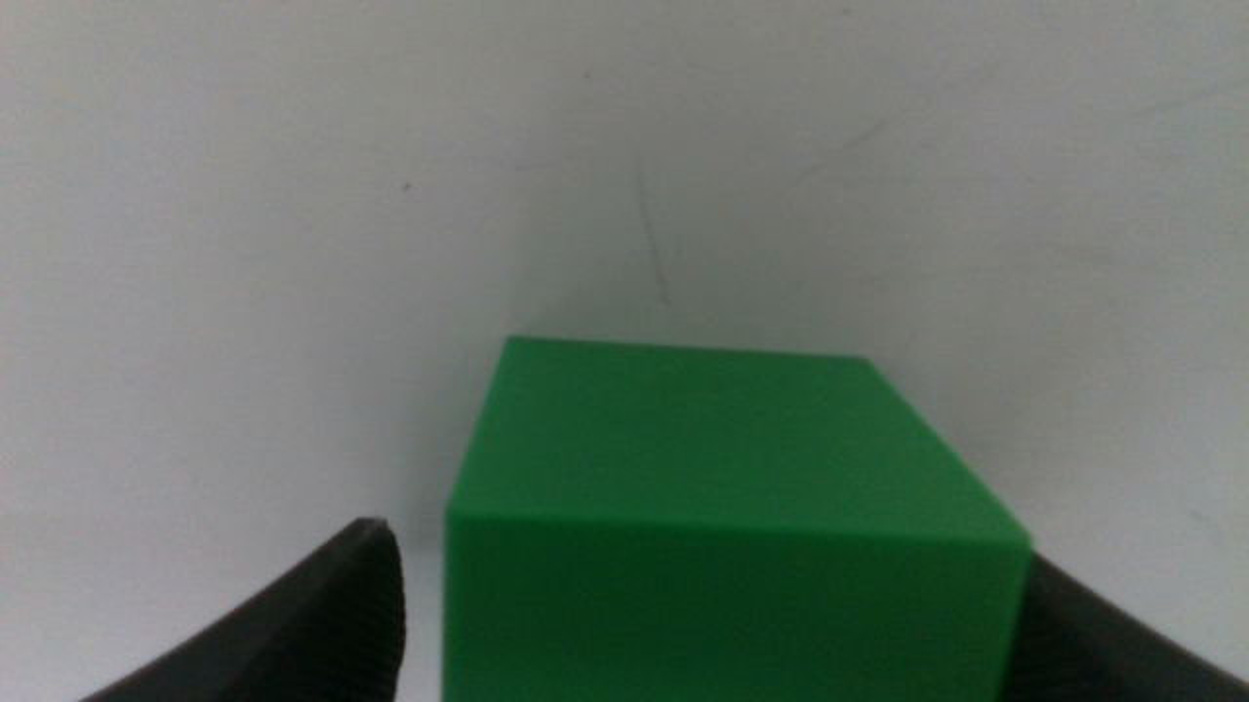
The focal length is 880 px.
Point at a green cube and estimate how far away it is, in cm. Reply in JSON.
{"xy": [732, 525], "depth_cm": 8.3}
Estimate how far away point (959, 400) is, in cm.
12.9
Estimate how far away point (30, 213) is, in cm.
11.6
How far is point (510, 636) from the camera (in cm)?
8.5
